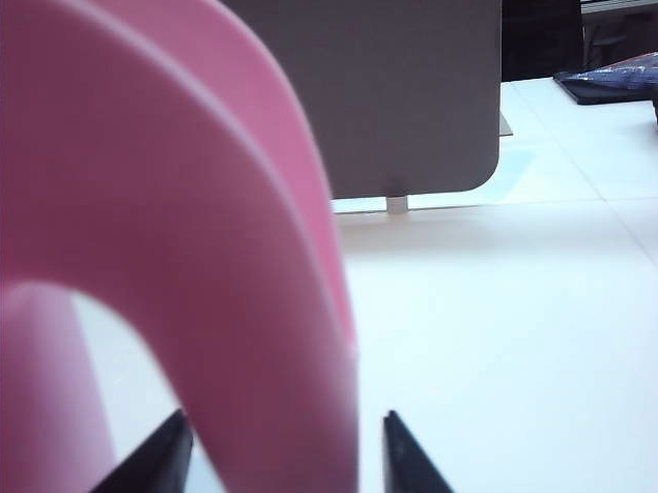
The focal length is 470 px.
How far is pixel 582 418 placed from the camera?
9.40 inches

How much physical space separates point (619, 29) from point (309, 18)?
3216mm

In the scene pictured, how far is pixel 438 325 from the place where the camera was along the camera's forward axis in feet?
1.060

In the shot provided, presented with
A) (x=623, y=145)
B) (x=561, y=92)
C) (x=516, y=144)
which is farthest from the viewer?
(x=561, y=92)

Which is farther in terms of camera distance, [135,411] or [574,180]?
[574,180]

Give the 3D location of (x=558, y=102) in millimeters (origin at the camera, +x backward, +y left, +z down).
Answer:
(-849, -413, -261)

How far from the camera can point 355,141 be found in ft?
1.527

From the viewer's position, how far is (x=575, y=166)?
556mm

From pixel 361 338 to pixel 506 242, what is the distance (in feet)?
0.573

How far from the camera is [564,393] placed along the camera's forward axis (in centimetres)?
25.6

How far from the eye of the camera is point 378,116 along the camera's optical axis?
0.449m

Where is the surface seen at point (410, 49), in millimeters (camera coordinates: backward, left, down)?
(-415, -72, -174)

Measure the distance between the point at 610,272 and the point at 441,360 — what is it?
15.9 centimetres

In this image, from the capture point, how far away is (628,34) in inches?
111.98

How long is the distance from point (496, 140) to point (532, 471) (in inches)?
12.39

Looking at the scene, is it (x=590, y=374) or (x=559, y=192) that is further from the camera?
(x=559, y=192)

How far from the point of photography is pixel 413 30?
408mm

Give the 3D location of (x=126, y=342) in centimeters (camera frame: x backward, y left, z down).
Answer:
(-36.2, 15.4, 7.3)

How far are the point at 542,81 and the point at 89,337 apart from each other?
1.033 metres

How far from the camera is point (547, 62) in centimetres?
227.5

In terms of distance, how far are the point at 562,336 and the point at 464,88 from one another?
0.237 m

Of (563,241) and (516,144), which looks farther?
(516,144)

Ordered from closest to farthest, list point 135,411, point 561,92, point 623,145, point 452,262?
point 135,411 < point 452,262 < point 623,145 < point 561,92
